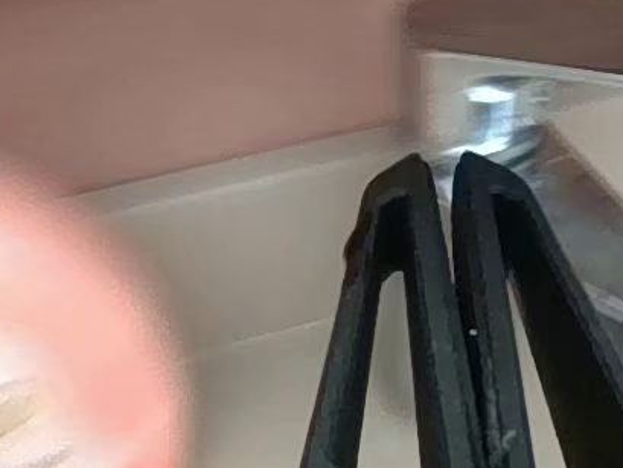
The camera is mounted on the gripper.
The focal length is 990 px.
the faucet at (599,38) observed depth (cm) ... 23.8
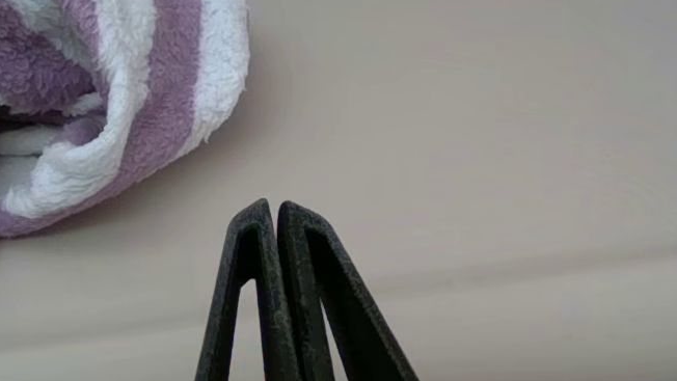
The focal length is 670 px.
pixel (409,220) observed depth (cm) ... 22.6
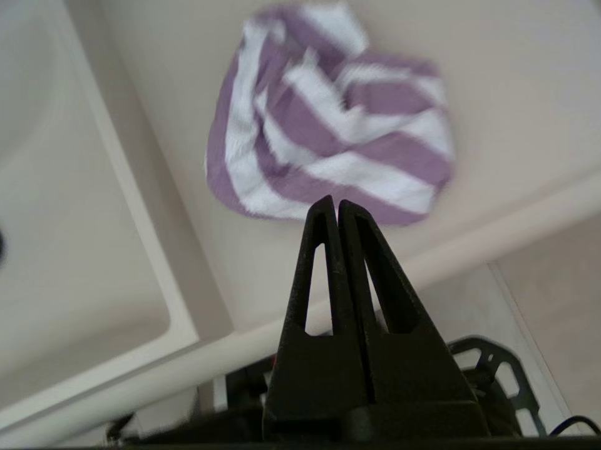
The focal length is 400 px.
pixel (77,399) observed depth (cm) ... 38.8
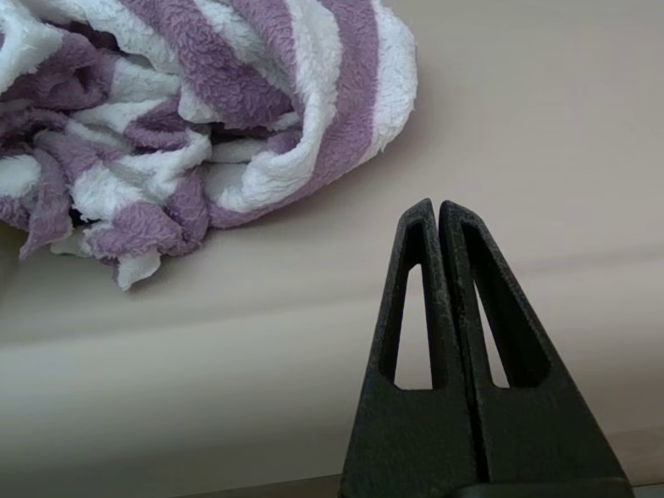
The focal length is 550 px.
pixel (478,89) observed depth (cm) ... 27.3
